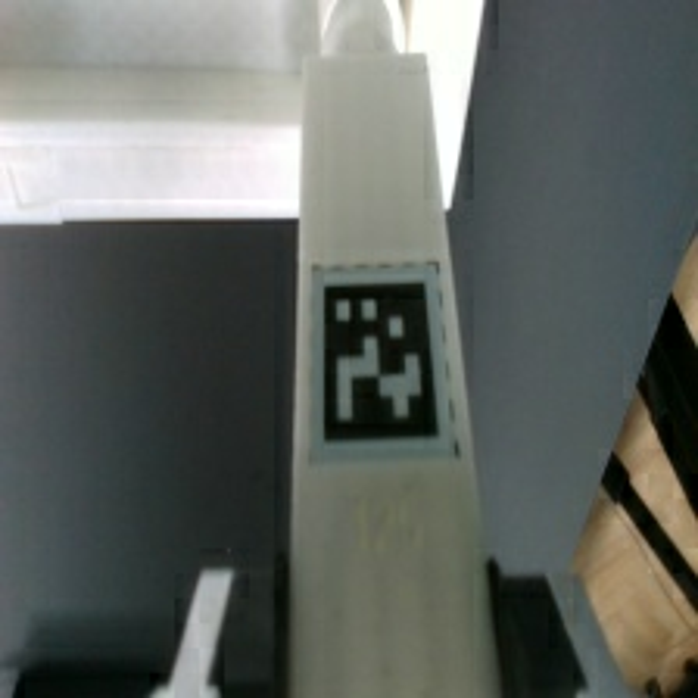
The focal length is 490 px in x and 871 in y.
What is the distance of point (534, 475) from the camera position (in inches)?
14.98

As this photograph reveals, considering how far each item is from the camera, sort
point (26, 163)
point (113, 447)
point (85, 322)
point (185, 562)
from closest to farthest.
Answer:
1. point (26, 163)
2. point (85, 322)
3. point (113, 447)
4. point (185, 562)

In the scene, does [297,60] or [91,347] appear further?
[91,347]

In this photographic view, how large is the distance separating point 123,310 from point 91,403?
0.050m

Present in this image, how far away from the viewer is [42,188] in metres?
0.204

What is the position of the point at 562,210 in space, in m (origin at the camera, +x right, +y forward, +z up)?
(0.118, 0.279, 0.042)

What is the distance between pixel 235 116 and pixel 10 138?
0.288ft

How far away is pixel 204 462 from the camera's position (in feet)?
1.090

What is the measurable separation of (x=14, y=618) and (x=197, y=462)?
0.182 metres

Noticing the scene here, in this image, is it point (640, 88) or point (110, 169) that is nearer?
point (110, 169)

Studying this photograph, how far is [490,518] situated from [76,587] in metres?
0.322

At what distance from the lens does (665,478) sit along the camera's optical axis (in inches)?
77.83

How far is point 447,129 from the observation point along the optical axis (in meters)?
0.216

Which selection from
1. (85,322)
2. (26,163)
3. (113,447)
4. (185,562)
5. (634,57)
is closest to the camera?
(26,163)

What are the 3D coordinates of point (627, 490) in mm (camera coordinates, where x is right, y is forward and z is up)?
(343, 620, -104)

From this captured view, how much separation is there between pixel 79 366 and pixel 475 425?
254mm

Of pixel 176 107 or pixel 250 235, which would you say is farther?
pixel 250 235

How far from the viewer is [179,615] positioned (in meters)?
0.404

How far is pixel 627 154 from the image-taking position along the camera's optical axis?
0.269 metres

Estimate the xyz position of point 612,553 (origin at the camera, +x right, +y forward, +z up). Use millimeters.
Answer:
(1135, 2174, -519)

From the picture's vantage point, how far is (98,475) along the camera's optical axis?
0.325m

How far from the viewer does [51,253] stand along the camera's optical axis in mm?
253

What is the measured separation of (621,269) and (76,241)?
0.310 metres
